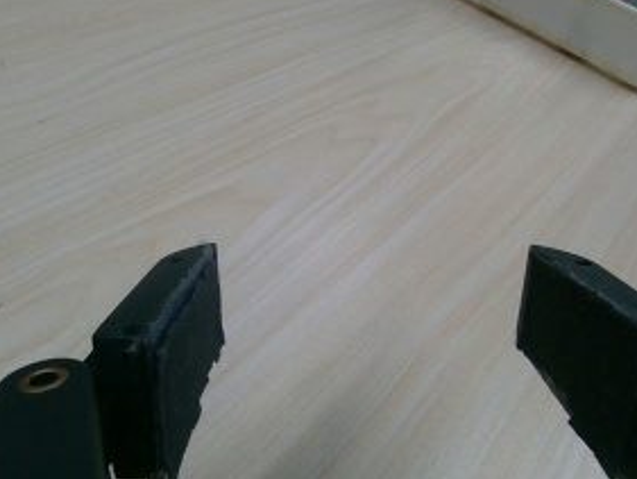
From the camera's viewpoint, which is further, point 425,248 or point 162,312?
point 425,248

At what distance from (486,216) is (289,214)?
101 millimetres

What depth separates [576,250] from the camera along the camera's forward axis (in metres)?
0.243

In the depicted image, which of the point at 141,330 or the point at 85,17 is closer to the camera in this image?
the point at 141,330

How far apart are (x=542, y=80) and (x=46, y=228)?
0.330 meters

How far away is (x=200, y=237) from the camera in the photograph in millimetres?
208

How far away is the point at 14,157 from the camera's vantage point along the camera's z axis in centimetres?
21.8

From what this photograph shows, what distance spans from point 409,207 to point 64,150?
163 millimetres

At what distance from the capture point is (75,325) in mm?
173

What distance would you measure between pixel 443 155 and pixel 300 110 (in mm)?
84

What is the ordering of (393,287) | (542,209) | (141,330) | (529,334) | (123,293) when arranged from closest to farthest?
(141,330), (529,334), (123,293), (393,287), (542,209)

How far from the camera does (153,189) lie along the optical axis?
0.220 metres

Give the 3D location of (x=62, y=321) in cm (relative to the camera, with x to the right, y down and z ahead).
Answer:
(-9.0, 2.9, 17.4)

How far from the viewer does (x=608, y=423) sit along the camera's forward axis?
75 mm

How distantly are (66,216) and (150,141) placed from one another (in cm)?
5.7

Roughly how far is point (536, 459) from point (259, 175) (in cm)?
16.5

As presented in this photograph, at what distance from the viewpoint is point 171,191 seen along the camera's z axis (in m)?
0.221

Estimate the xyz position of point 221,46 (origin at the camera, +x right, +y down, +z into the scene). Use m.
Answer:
(-0.060, -0.118, 0.305)

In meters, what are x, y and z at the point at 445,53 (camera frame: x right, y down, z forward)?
(0.091, -0.133, 0.353)

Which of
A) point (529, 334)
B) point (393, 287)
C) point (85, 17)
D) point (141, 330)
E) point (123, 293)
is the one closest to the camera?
point (141, 330)

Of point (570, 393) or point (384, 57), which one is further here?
point (384, 57)

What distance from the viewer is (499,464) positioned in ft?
0.545

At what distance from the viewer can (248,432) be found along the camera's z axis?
159 millimetres
